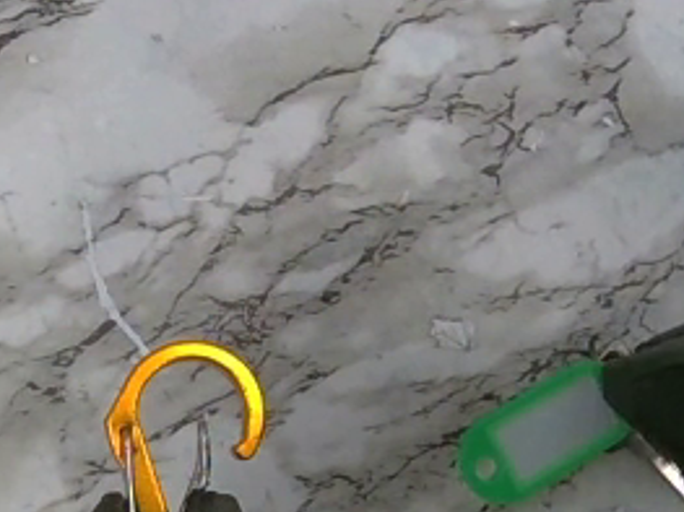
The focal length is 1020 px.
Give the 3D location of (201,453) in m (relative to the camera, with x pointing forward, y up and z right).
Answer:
(0.224, -0.044, -0.031)

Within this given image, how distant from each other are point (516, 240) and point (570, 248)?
0.59 inches

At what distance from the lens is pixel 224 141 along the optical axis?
0.808 ft

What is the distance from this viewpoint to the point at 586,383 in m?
0.256

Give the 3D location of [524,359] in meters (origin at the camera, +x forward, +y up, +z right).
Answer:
(0.257, -0.026, 0.044)

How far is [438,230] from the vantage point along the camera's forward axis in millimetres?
258

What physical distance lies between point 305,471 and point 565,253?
88 millimetres

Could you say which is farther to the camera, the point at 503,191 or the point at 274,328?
the point at 503,191

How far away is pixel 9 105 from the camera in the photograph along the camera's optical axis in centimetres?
23.2

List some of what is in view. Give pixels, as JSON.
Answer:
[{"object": "orange keyring", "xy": [198, 378]}]

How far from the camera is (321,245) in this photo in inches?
9.74

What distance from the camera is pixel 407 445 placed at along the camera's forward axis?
24.2 centimetres

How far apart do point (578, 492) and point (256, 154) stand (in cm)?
11.4

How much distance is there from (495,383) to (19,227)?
0.119m

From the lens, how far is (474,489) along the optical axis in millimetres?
245

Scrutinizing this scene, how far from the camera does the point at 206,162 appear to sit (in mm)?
244

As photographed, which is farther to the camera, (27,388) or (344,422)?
(344,422)

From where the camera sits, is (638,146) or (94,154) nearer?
(94,154)
